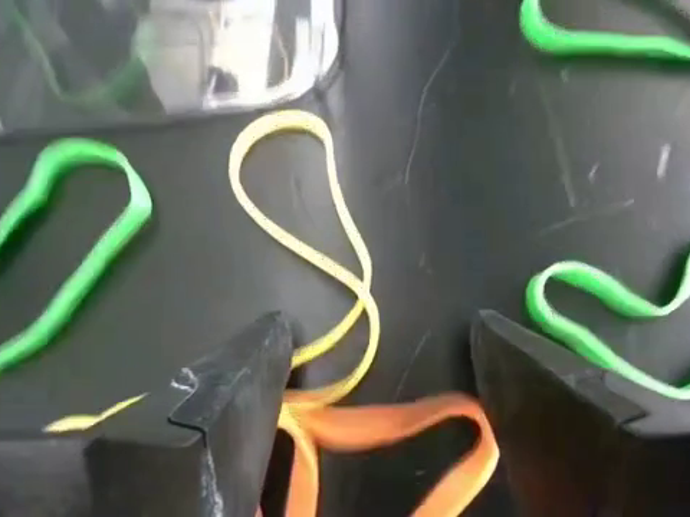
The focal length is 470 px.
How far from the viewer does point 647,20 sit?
149mm

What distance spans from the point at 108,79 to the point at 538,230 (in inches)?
5.35

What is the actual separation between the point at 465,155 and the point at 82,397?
0.118m

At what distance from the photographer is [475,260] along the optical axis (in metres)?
0.121

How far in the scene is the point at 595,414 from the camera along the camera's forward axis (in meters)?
0.065

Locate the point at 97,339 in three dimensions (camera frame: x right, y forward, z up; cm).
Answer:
(-6.2, 11.6, -2.0)

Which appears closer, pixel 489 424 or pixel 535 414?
pixel 535 414

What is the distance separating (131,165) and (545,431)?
0.406 feet

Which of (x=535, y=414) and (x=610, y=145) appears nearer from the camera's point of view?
(x=535, y=414)

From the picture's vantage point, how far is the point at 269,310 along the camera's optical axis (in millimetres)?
118

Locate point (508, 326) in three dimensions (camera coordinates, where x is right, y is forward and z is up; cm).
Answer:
(3.4, 9.6, -1.4)

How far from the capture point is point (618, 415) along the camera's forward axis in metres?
0.062

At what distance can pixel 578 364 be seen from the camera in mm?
78

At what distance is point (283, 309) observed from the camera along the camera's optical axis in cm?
11.8

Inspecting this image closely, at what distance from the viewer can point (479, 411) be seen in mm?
107

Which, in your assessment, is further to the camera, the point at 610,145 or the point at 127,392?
the point at 610,145

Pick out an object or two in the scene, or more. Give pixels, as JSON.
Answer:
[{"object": "orange band", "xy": [388, 422]}, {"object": "yellow band", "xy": [316, 229]}]

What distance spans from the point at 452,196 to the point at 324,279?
42 mm
